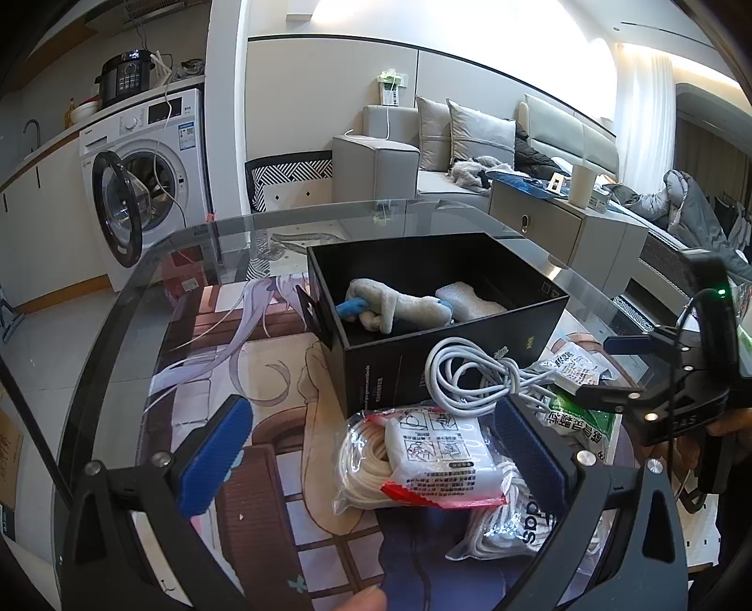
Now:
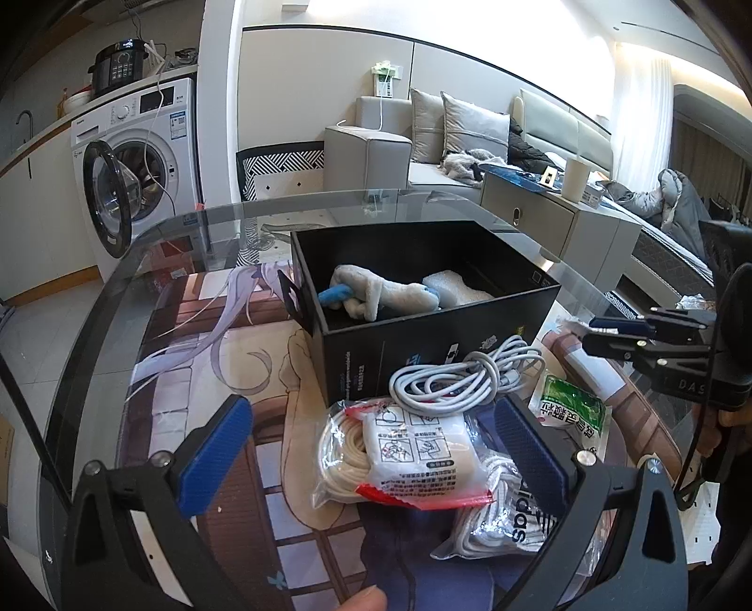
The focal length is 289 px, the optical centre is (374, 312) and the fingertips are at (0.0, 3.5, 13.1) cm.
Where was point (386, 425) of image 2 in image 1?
[410, 428]
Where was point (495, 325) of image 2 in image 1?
[506, 337]
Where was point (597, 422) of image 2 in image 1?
[605, 428]
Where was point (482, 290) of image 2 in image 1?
[494, 301]
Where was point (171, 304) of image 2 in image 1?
[187, 316]
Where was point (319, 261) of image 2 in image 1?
[335, 275]
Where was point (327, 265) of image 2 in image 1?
[342, 279]
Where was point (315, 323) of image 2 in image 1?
[335, 338]
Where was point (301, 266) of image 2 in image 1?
[319, 281]
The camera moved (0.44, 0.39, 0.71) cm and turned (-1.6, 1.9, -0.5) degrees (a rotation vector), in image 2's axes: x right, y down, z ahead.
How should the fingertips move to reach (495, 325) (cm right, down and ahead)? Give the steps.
Match in image 1: (506, 337)
Lens distortion: small
Without the rotation = (506, 337) rotated by (1.6, -1.9, 0.5) degrees = (494, 330)
Shift in y = 330 - 325 = 5 px, too small to triangulate
Depth by eye ≈ 17.6 cm
Right of the camera ≈ 7.9 cm
Down from the camera ≈ 0.9 cm
From the fingertips = (right, down, depth) - fingertips = (7.9, 0.9, 17.6) - (0.0, 3.5, 13.1) = (7.9, -2.6, 4.5) cm
Between the fingers? no
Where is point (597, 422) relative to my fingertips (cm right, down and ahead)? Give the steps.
Match in image 1: (605, 428)
Lens distortion: too large to triangulate
Depth by eye ≈ 15.9 cm
Right of the camera ≈ 17.0 cm
Down from the camera ≈ 8.4 cm
From the fingertips = (right, down, depth) - fingertips = (17.0, 8.4, 15.9) - (0.0, 3.5, 13.1) = (17.0, 4.9, 2.8) cm
Between the fingers? no
